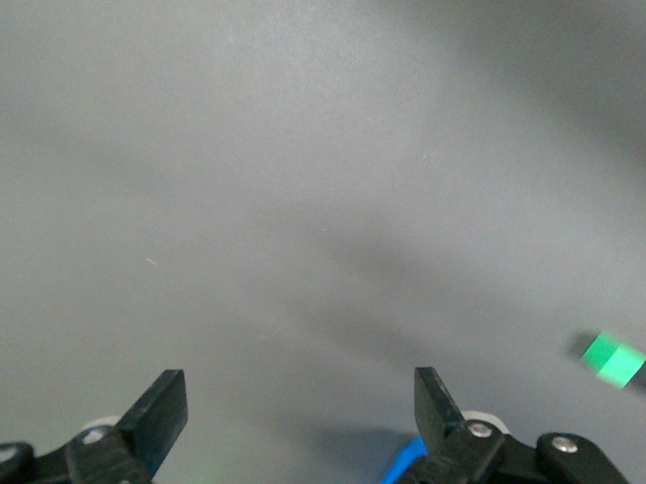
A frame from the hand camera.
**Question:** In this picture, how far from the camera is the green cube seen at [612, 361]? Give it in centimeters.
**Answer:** Somewhere near 45.5cm.

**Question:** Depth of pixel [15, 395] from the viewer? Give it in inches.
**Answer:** It's 20.5in away.

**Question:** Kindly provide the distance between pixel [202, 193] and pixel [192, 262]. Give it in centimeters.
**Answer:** 8.4cm

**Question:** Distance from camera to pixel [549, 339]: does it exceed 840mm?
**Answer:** No

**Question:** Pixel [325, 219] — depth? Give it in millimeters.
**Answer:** Somewhere near 441mm.

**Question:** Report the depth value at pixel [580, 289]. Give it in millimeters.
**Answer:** Somewhere near 455mm.

